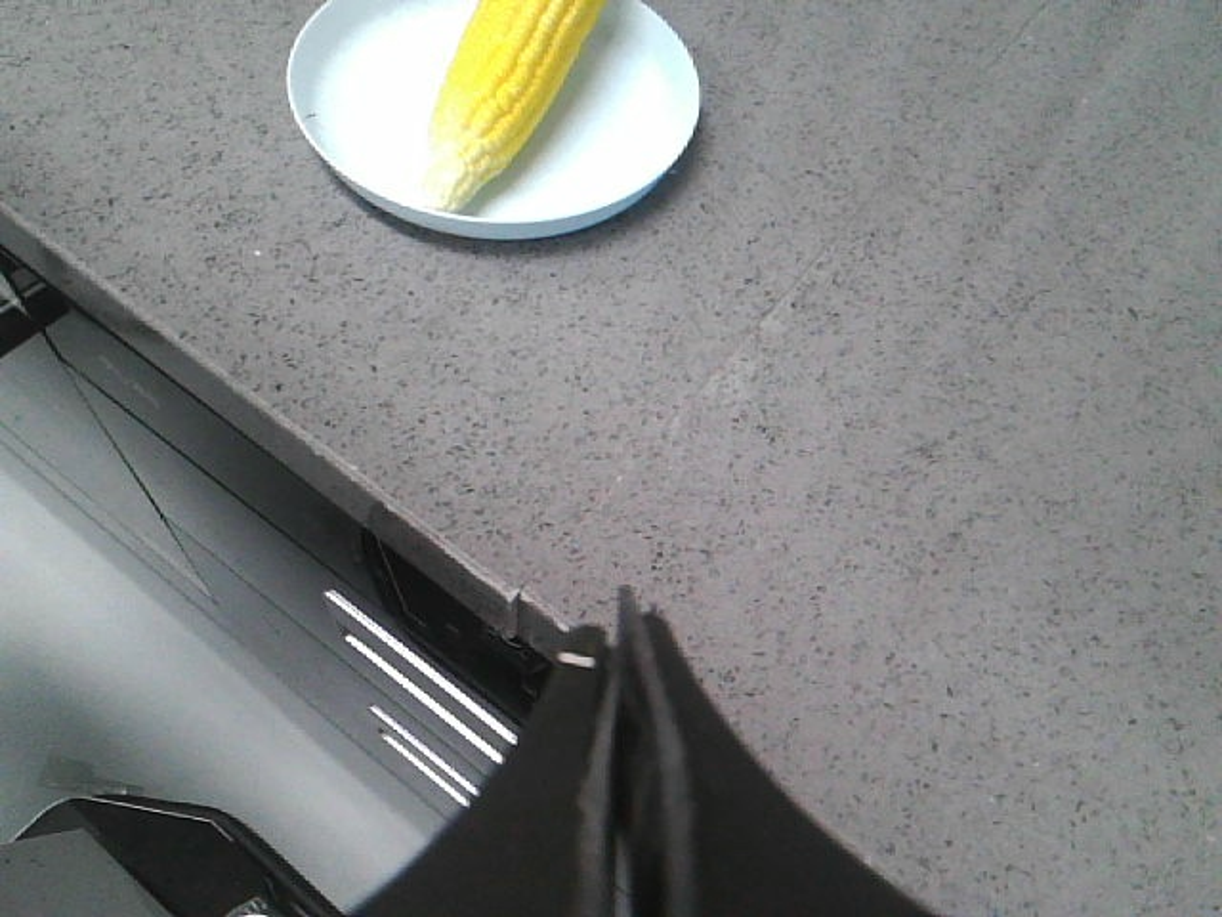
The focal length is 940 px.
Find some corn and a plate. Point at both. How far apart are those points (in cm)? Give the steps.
Corn: at (520, 46), depth ≈ 39.6 cm
Plate: at (371, 58), depth ≈ 44.8 cm
Offset across the image ≈ 7.7 cm
Depth offset = 44.8 - 39.6 = 5.2 cm
Total distance = √(offset across the image² + depth offset²) = √(7.7² + 5.2²) = 9.3 cm
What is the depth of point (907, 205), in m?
0.439
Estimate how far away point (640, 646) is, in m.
0.105
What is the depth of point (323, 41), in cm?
43.6
